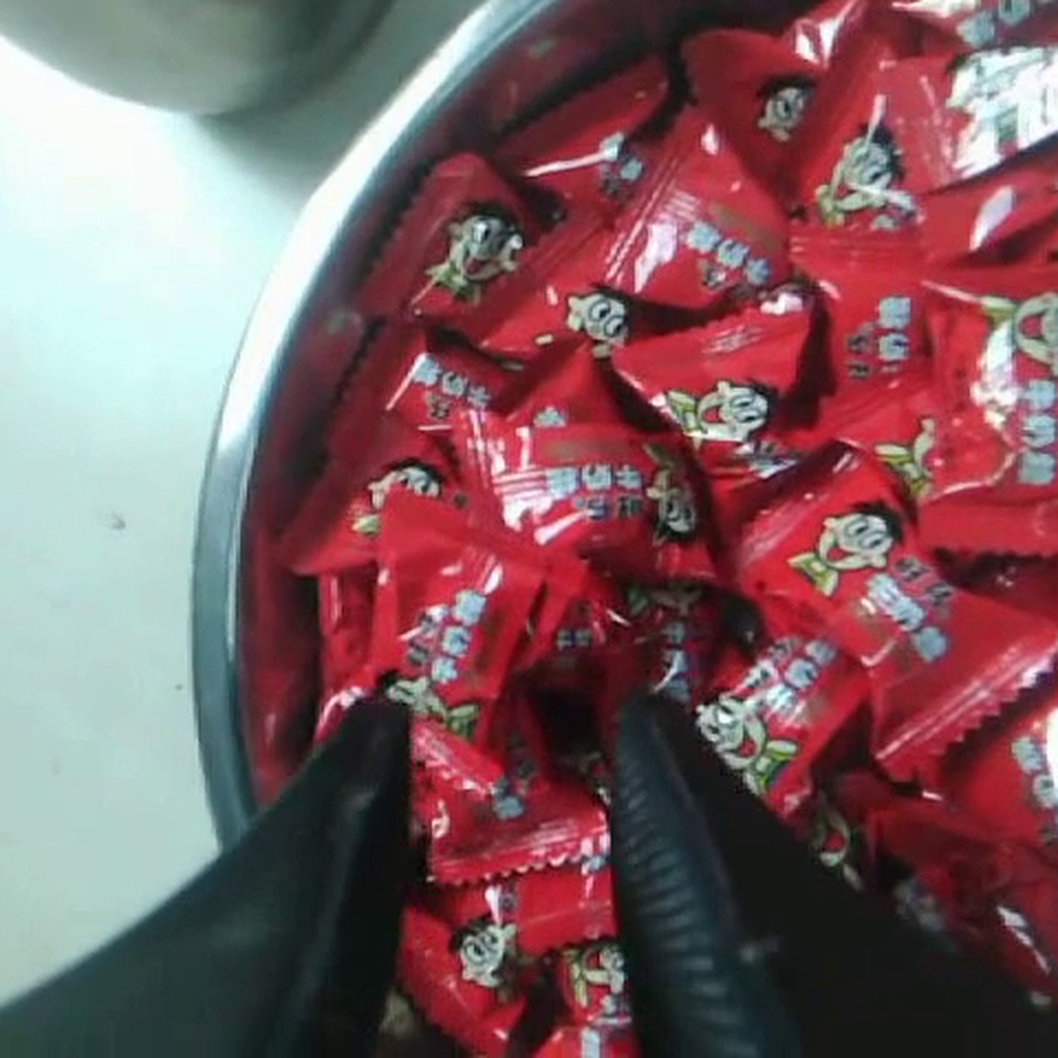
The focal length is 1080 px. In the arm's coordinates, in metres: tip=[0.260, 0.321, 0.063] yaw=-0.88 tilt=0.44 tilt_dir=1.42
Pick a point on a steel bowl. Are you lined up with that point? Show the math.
Steel bowl: at (519, 54)
Where the gripper would land: (614, 674)
Error right in the picture: about -0.014 m
Error up in the picture: about 0.095 m
Picture right, in the arm's axes = (cos(yaw), sin(yaw)) = (cos(-0.88), sin(-0.88)) = (0.637, -0.771)
Picture up, in the arm's axes = (-sin(yaw), cos(yaw)) = (0.771, 0.637)
Move = error right * picture right + error up * picture up = -0.014 * (0.637, -0.771) + 0.095 * (0.771, 0.637) = (0.064, 0.071) m
New position = tip + move = (0.260, 0.321) + (0.064, 0.071) = (0.324, 0.392) m
Length of the move = sqrt(0.064^2 + 0.071^2) = 0.096 m
Lined up (within 0.02 m)? 0.096 >= 0.02, so no
